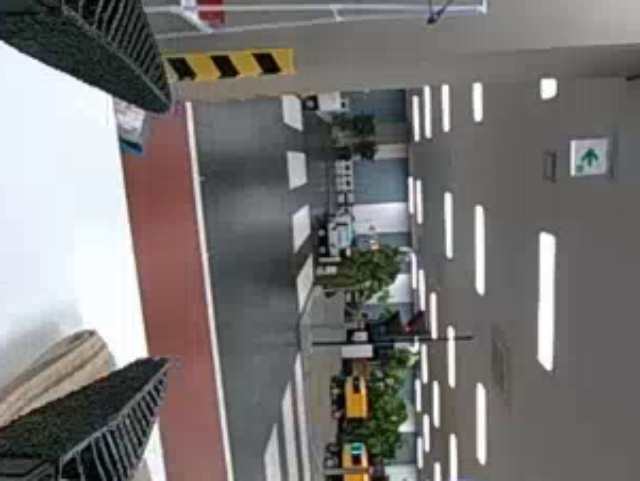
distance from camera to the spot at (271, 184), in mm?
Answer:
5584
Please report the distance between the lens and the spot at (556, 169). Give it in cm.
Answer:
375.5
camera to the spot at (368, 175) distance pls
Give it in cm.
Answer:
1131.9
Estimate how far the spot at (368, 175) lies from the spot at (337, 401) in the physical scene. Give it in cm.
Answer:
531.2
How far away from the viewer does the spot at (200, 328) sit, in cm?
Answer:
310.5
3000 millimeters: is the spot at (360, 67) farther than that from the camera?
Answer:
No
